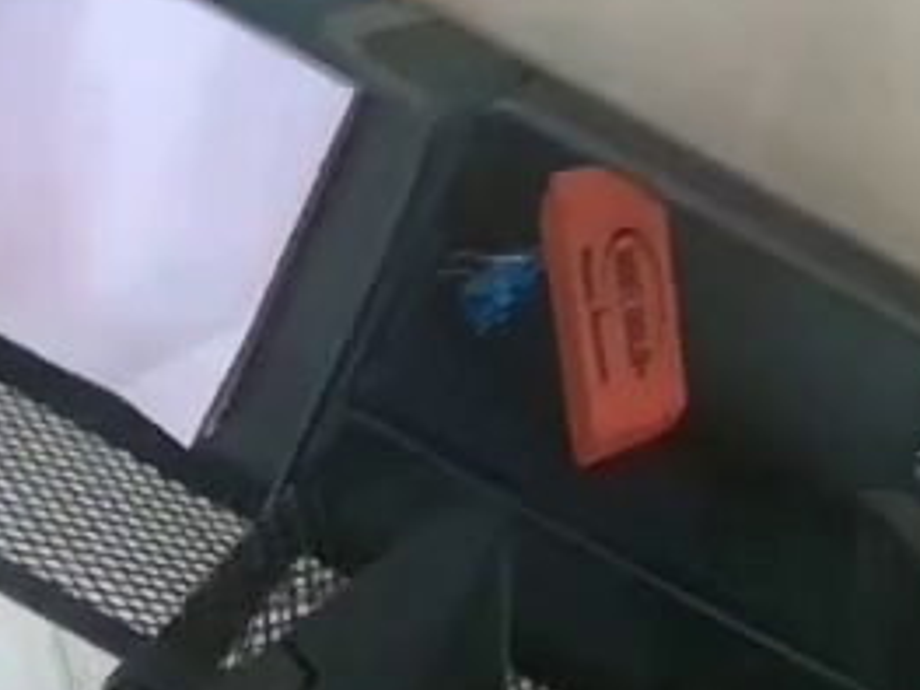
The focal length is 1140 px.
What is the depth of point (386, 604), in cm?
7.5
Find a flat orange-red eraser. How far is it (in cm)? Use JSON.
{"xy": [620, 362], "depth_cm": 18.1}
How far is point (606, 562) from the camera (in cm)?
19.5
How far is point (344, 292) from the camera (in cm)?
20.1
